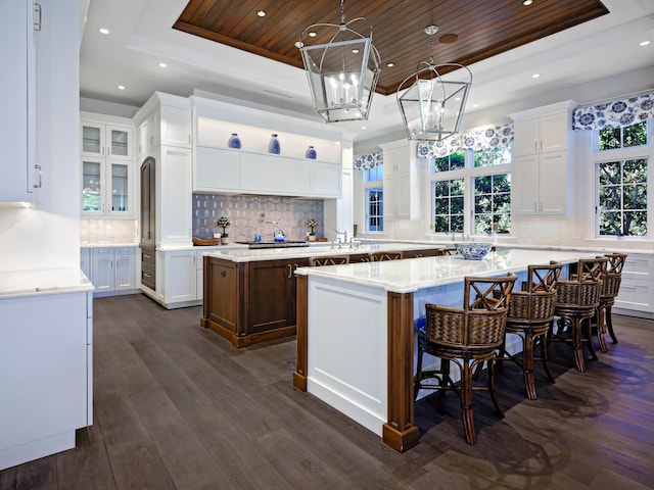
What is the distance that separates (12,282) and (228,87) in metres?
4.65

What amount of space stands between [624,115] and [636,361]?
11.5 ft

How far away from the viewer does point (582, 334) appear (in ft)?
13.4

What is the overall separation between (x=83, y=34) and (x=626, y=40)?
19.8ft

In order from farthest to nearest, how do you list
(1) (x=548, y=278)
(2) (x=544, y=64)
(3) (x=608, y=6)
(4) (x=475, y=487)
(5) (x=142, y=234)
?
(5) (x=142, y=234), (2) (x=544, y=64), (3) (x=608, y=6), (1) (x=548, y=278), (4) (x=475, y=487)

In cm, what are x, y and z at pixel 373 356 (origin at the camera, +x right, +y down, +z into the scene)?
(27, 65, 222)

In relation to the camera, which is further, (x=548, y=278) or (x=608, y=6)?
(x=608, y=6)

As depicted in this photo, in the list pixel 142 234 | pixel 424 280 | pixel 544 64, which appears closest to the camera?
pixel 424 280

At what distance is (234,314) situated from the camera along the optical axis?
381 cm

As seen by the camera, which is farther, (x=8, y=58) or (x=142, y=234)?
(x=142, y=234)

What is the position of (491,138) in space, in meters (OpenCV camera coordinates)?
(2.82, -1.83, 6.60)

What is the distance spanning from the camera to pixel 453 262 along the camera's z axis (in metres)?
3.22

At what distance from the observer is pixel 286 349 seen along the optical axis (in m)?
3.67

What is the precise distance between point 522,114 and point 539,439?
5298 mm

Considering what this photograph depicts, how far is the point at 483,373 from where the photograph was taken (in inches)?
120

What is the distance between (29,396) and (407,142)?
721cm

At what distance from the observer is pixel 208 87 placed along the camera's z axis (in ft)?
19.3

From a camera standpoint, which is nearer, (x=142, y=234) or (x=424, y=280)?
(x=424, y=280)

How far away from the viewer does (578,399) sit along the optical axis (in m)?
2.60

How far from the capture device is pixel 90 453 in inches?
78.1

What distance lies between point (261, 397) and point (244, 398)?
0.11m

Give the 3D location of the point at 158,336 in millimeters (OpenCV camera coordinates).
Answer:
(-1784, 971, 4078)

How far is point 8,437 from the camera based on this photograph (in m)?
1.85
